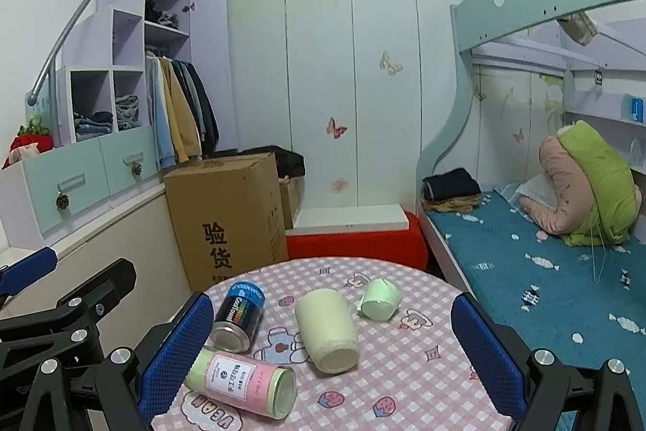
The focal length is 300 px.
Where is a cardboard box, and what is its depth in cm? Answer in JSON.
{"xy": [291, 186], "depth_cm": 164.4}
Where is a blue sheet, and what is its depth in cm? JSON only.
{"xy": [558, 316], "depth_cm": 69.1}
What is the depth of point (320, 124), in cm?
172.8
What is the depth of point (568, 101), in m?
1.467
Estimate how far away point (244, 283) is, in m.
0.469
